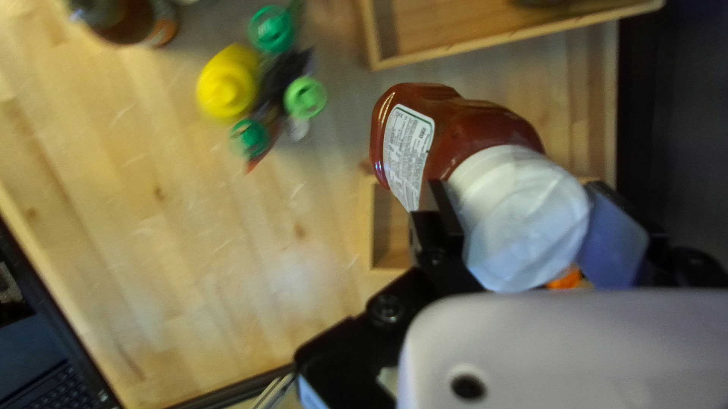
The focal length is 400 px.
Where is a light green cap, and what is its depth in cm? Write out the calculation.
Location: (304, 98)
Edge pixels: (289, 114), (320, 82)
Apparent span = sqrt((320 - 289)**2 + (114 - 82)**2) = 45 px
Actual span ~ 3.5 cm
Depth = focal length * actual span / apparent span = 400 * 3.5 / 45 = 31.1 cm
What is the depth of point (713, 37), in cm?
55.7
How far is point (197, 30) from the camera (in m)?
0.418
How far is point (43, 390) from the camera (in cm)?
72.5
